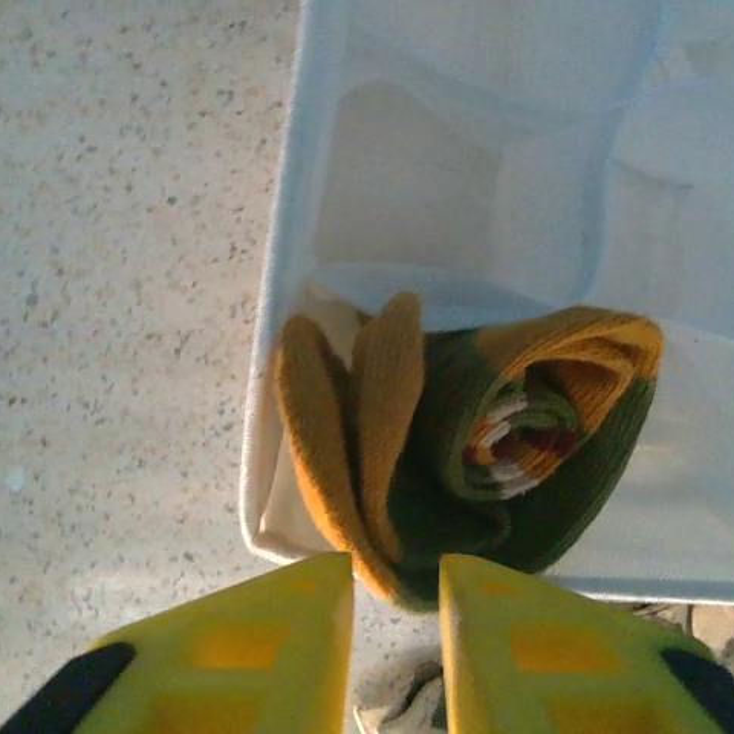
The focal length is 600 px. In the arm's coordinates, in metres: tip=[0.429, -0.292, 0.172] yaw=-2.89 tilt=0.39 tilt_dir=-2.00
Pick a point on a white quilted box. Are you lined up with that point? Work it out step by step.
White quilted box: at (695, 199)
Where the gripper would land: (363, 514)
Error right in the picture ≈ 0.159 m
Error up in the picture ≈ 0.075 m
Picture right, in the arm's axes = (cos(yaw), sin(yaw)) = (cos(-2.89), sin(-2.89)) = (-0.969, -0.249)
Picture up, in the arm's axes = (-sin(yaw), cos(yaw)) = (0.249, -0.969)
Move = error right × picture right + error up × picture up = 0.159 × (-0.969, -0.249) + 0.075 × (0.249, -0.969) = (-0.135, -0.112) m
New position = tip + move = (0.429, -0.292) + (-0.135, -0.112) = (0.294, -0.404) m
Length of the move = √((-0.135)² + (-0.112)²) = 0.175 m
Lined up (within 0.02 m)? 0.175 ≥ 0.02, so no
